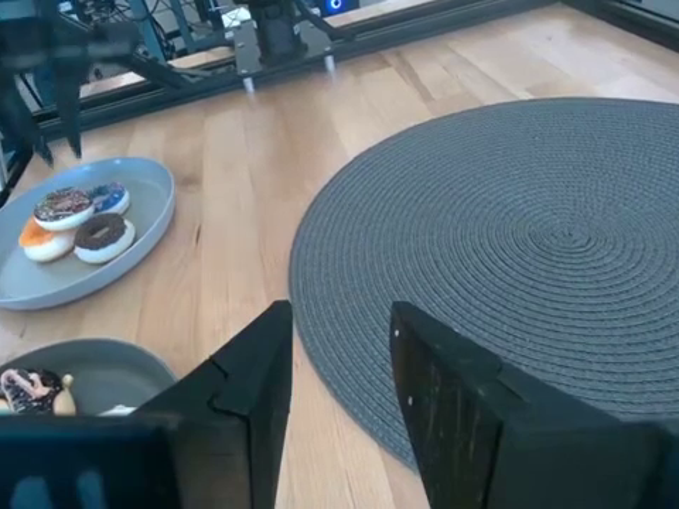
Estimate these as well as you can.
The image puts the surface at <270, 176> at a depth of 42.5 centimeters.
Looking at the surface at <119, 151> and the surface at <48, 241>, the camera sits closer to the surface at <48, 241>.
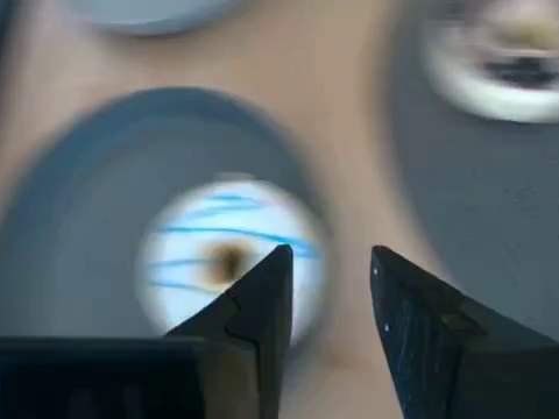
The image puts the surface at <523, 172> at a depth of 18.1 centimeters.
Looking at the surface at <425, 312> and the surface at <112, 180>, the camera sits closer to the surface at <425, 312>.
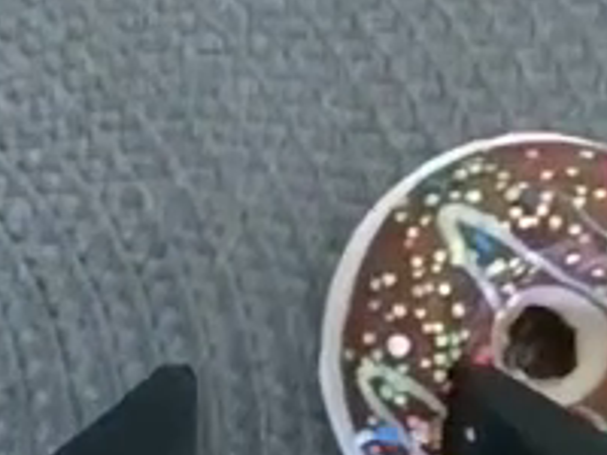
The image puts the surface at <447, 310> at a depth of 11.0 centimeters.
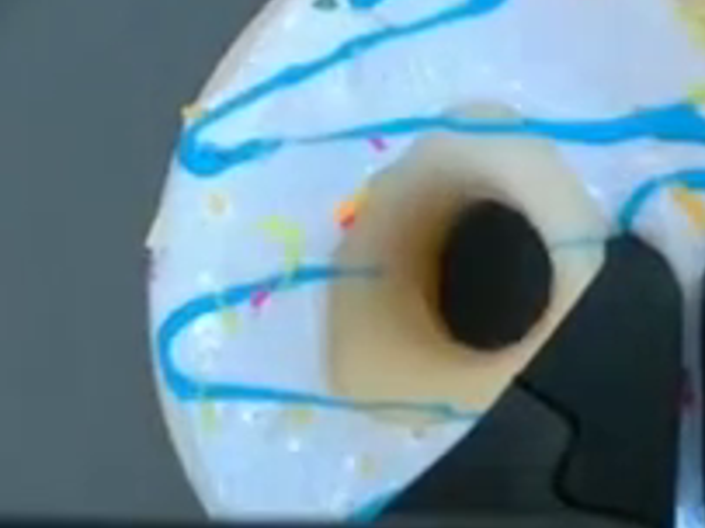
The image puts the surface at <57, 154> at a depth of 18.9 centimeters.
